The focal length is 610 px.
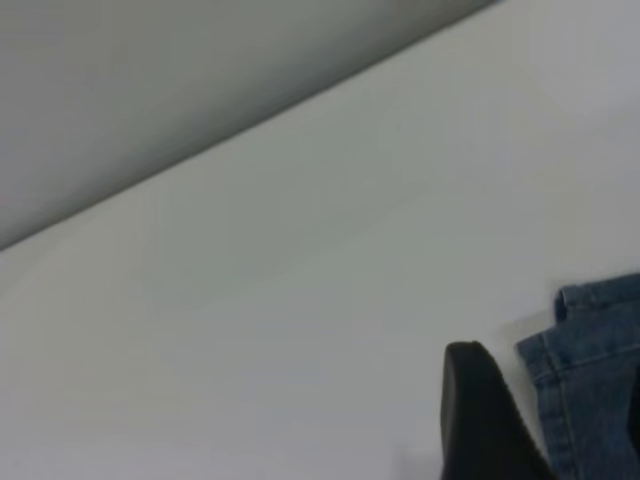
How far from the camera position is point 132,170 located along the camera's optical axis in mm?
563

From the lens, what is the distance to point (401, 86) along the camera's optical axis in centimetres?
47.0

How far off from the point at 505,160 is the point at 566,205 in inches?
2.03

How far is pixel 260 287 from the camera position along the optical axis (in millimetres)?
449

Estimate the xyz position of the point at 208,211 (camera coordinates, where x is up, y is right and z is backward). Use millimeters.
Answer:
(28, -95, -488)

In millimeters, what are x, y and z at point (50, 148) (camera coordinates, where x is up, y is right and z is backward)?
(80, -225, -503)

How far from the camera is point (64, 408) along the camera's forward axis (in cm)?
46.1

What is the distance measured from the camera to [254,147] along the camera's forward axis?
1.627 feet

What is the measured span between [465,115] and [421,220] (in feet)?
0.282

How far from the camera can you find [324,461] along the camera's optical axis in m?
0.393

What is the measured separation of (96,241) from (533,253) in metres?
0.344

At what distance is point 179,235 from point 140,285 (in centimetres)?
4.9

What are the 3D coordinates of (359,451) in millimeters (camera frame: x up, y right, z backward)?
(-129, 20, -388)

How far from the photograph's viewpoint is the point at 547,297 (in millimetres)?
383

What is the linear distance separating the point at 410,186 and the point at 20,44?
0.281 meters

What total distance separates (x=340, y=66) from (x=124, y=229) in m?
0.231

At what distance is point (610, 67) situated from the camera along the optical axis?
0.423m

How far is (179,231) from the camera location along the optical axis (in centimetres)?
49.1
